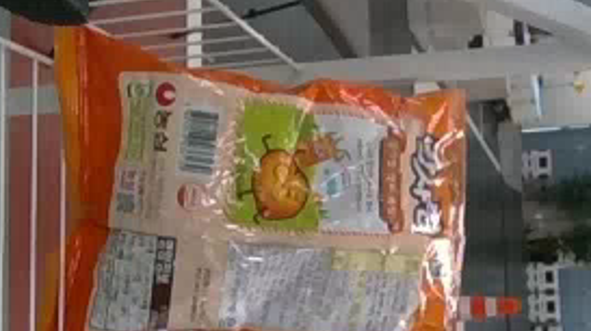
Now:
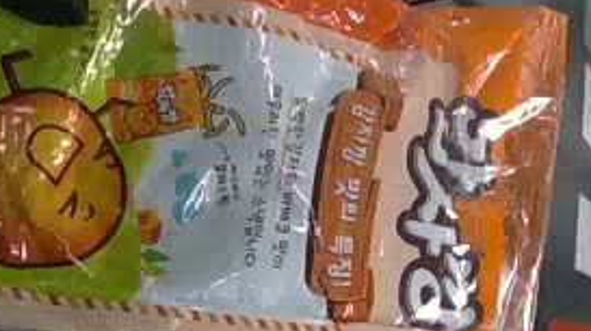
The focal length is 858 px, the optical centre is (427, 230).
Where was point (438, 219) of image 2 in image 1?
[424, 187]
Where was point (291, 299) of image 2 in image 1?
[375, 223]
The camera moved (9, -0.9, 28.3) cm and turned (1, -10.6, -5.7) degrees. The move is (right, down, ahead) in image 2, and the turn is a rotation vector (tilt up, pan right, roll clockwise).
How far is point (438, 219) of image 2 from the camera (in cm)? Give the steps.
Match in image 1: (424, 187)
Lens distortion: small
Corrected for the turn = (424, 187) rotated by (-1, 10.6, 5.7) degrees = (588, 209)
Shift in x = 588 - 438 = 150 px
Pixels from centre = 588 - 427 = 161 px
Depth = (focal length * move right - pixels from centre * move ahead) / shift = (858 * 9 - 161 * 28.3) / 150 = (7722 - 4556.3) / 150 = 3165.7 / 150 = 21.1 cm
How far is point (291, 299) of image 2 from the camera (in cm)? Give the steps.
Match in image 1: (375, 223)
Lens distortion: small
Corrected for the turn = (375, 223) rotated by (-1, 10.6, 5.7) degrees = (534, 241)
Shift in x = 534 - 291 = 243 px
Pixels from centre = 534 - 427 = 107 px
Depth = (focal length * move right - pixels from centre * move ahead) / shift = (858 * 9 - 107 * 28.3) / 243 = (7722 - 3028.1) / 243 = 4693.9 / 243 = 19.3 cm
